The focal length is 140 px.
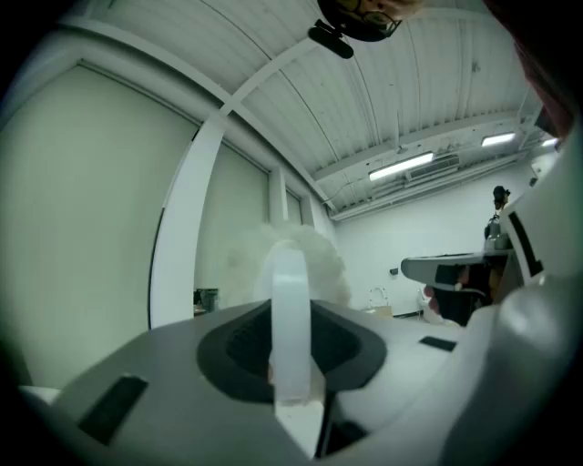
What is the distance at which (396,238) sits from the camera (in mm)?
2631

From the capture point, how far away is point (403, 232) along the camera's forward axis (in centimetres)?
258.8

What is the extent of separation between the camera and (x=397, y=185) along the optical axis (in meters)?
2.526

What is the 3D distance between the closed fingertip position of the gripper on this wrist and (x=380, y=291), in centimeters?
300.7

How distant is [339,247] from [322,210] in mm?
1033

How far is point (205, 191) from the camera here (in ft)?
2.596

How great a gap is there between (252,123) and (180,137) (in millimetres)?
735

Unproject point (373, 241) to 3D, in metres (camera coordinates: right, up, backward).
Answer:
(1.885, -0.218, -2.884)

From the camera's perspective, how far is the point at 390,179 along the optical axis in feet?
8.327

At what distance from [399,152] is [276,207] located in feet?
6.097

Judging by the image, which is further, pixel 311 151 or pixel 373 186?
pixel 373 186

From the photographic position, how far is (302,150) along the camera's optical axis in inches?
72.04

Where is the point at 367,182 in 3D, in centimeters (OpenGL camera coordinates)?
(160.4, 105.8, -261.0)

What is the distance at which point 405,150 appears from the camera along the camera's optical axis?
4.629ft

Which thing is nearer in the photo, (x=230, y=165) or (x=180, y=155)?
(x=180, y=155)

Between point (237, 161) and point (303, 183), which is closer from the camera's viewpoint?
point (237, 161)

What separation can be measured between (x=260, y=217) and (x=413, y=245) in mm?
3145

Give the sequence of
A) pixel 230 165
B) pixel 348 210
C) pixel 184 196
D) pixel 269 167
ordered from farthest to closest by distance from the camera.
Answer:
pixel 348 210
pixel 269 167
pixel 230 165
pixel 184 196

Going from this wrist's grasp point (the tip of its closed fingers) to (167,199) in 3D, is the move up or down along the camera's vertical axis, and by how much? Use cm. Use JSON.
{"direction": "up", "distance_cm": 25.4}

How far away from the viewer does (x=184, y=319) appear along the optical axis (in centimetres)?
50.5

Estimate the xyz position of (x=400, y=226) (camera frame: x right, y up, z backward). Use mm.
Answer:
(2460, 138, -2649)

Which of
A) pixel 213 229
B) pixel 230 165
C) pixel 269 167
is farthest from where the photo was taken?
pixel 269 167

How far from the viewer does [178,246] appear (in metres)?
0.591

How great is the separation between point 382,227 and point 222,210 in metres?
3.220

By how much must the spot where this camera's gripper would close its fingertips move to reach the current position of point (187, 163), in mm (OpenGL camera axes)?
(-681, 498, -594)

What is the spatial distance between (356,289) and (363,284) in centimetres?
20.3

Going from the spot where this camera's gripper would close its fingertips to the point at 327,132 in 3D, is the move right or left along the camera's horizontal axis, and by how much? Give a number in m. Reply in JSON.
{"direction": "right", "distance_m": 0.470}
